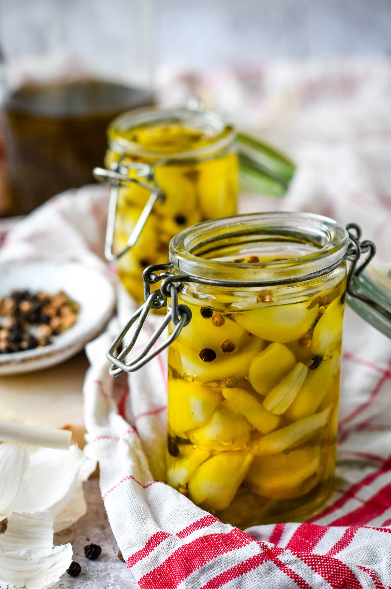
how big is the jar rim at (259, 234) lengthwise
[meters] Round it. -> 0.06 m
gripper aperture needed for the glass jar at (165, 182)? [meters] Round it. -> 0.06 m
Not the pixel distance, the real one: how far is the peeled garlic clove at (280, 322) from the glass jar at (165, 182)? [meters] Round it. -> 0.13 m
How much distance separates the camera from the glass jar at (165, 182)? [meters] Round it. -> 0.41 m
